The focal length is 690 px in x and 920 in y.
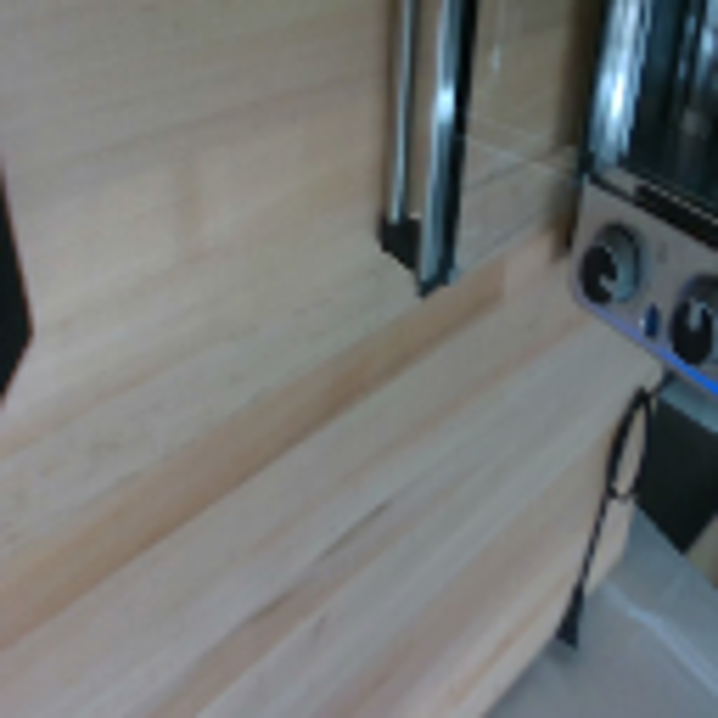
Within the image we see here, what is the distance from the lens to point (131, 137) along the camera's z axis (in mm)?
289

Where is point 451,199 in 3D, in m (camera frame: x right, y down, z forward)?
(0.049, -0.063, 0.371)

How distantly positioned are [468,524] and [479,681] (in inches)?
7.17

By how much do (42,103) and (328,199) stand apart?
0.479 feet

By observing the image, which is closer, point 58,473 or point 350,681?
point 58,473

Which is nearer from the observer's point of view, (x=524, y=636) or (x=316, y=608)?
(x=316, y=608)

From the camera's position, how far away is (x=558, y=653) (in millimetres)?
815

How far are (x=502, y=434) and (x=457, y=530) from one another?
0.070m

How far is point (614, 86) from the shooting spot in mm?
468

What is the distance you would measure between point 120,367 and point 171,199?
6.2cm

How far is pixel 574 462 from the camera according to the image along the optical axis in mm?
696

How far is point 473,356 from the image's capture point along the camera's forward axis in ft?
1.669

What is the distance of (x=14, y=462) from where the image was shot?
0.298m

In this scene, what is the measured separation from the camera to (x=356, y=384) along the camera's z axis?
42.6 centimetres

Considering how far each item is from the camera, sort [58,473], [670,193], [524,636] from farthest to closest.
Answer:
[524,636] > [670,193] > [58,473]

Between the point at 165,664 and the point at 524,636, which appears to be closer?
the point at 165,664

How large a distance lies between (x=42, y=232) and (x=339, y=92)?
15.0 centimetres

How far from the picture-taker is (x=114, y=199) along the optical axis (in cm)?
29.2

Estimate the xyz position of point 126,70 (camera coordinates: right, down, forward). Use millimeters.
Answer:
(-93, -85, 278)

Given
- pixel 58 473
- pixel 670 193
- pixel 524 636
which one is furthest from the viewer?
pixel 524 636

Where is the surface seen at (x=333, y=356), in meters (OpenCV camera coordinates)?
(-0.015, 0.000, 0.405)

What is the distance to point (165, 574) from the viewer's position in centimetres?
37.0

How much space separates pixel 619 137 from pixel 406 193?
0.196 m
